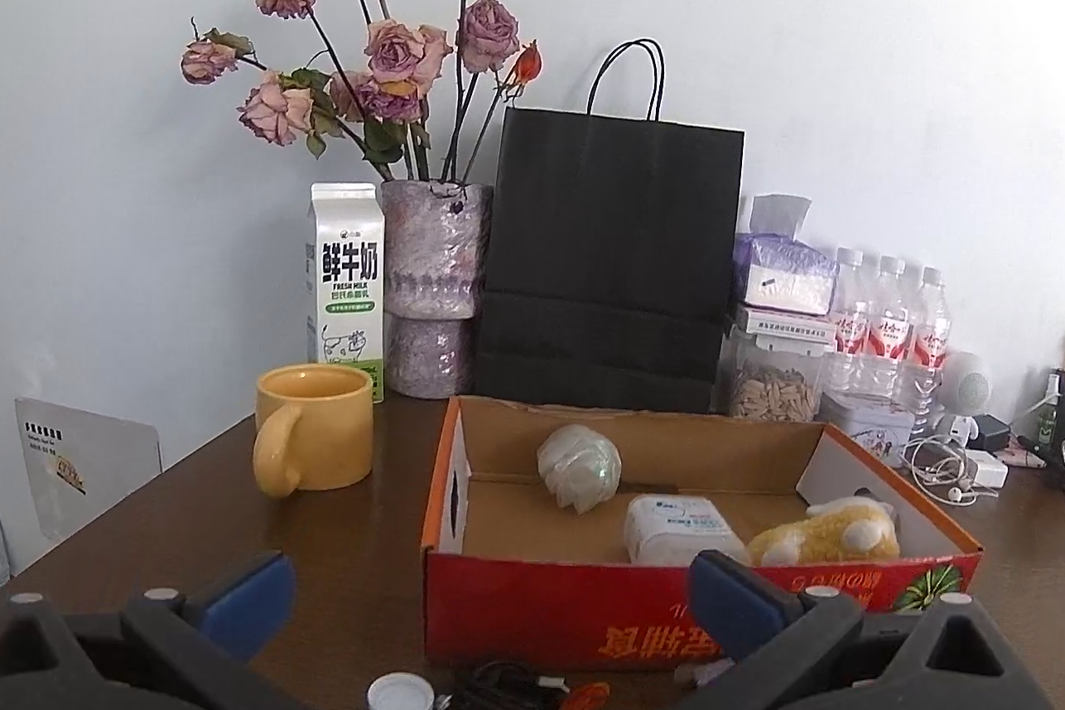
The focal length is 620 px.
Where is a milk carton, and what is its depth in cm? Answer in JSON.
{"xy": [346, 248], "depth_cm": 59.6}
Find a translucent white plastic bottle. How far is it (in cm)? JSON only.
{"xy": [852, 290], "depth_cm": 63.7}
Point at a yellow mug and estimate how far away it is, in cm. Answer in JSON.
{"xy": [314, 409], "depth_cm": 43.7}
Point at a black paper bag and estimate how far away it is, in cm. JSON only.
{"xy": [613, 219], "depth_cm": 59.9}
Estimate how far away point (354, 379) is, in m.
0.506
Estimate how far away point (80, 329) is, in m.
0.903
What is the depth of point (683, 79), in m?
0.630
